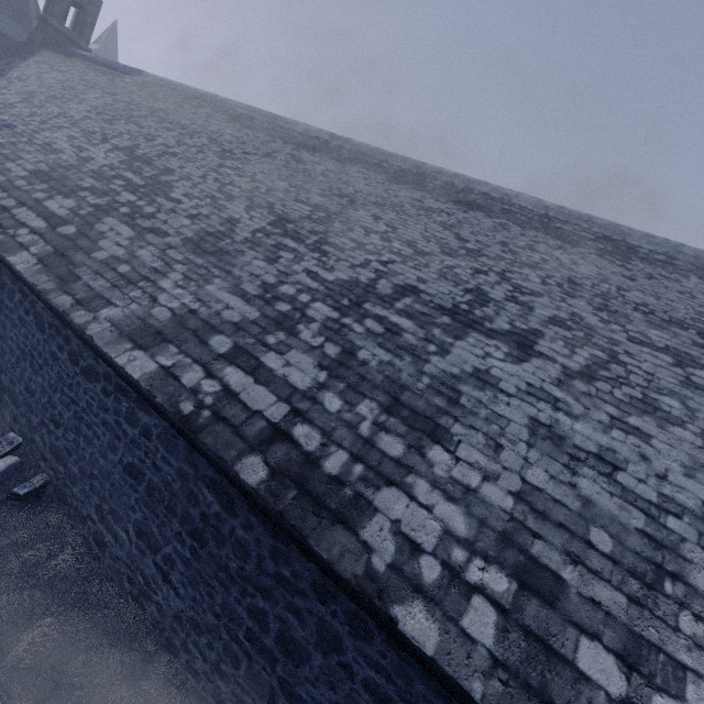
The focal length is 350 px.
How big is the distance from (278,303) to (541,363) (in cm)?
398

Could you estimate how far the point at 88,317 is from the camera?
505 centimetres

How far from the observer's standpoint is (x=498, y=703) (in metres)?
2.59

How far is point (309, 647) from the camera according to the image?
3.41 meters

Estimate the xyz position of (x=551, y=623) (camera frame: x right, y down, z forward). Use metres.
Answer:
(1.67, 2.27, 2.95)

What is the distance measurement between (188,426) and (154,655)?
2.76 meters

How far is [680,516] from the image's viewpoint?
141 inches

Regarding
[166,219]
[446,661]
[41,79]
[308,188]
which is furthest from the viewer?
[41,79]

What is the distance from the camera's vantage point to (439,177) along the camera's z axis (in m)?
9.48

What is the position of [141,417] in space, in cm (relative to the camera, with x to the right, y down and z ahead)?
(-274, 85, 458)

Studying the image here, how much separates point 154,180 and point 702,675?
11.3 meters

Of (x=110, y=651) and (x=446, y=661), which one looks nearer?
(x=446, y=661)

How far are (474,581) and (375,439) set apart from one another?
159cm

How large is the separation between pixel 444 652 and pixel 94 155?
12.1m

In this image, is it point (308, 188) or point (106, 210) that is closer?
point (106, 210)

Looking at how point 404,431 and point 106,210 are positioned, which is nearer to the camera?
point 404,431

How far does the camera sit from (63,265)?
585cm

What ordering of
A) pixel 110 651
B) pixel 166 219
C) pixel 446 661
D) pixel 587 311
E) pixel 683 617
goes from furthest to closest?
1. pixel 166 219
2. pixel 587 311
3. pixel 110 651
4. pixel 683 617
5. pixel 446 661

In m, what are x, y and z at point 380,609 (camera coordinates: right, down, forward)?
(0.23, 2.15, 2.93)

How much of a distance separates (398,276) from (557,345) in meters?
2.76

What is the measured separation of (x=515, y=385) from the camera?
4.64 metres

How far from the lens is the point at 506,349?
512 centimetres

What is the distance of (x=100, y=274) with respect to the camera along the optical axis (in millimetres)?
5746
